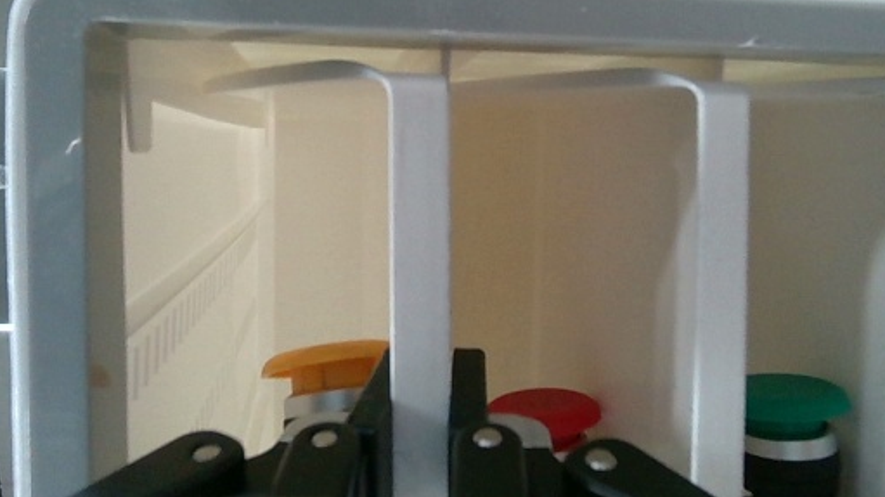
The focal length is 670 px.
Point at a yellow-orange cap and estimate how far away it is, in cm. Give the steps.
Pixel: (336, 366)
Opposite edges: (323, 345), (328, 390)
Span in pixels = √((328 − 323)² + (390 − 345)²) = 45 px
Real span ≈ 1.4 cm
Depth = focal length × real span / span in pixels = 670 × 1.4 / 45 = 20.8 cm
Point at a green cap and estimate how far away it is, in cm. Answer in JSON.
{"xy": [790, 406], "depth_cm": 19.6}
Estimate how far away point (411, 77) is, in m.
0.13
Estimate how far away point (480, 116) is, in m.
0.26
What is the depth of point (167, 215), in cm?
19.7
